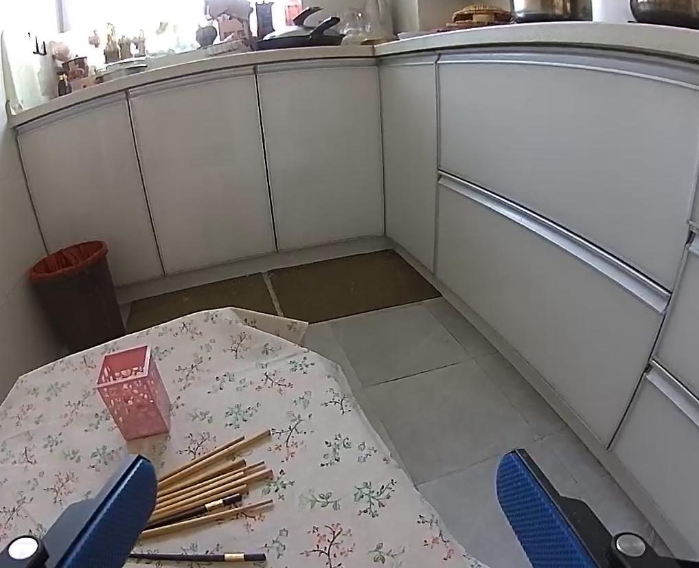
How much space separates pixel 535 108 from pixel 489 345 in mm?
629

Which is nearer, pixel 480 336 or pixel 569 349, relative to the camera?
pixel 569 349

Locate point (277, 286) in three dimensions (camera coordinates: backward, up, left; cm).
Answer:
(-141.9, -0.7, 24.4)

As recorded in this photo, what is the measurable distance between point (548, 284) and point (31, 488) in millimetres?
929

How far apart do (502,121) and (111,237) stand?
119.5 cm

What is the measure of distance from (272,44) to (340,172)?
1.768 ft

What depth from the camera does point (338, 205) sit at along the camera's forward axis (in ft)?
4.82

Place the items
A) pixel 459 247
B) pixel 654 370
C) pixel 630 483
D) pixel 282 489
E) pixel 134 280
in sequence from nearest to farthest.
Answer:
pixel 282 489 → pixel 654 370 → pixel 630 483 → pixel 459 247 → pixel 134 280

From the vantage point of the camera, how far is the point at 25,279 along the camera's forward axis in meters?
0.98

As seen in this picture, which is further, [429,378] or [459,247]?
[459,247]

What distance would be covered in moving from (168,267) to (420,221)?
847 mm

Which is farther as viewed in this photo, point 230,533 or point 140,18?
point 140,18

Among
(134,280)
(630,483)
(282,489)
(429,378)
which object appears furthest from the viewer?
(134,280)

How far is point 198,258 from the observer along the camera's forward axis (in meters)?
1.39

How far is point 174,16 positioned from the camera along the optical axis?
1.47m

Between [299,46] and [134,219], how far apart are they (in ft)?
2.64

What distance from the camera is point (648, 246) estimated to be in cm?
51.0

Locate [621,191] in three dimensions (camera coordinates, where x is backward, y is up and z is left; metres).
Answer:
(-0.541, 0.154, -0.414)

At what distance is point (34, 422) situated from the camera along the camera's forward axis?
0.51m

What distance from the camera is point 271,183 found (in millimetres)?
1355

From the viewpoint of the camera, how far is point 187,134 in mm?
1193

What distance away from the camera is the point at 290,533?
0.37 meters

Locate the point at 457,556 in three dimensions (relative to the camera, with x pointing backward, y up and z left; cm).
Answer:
(-34.3, -26.3, -11.1)
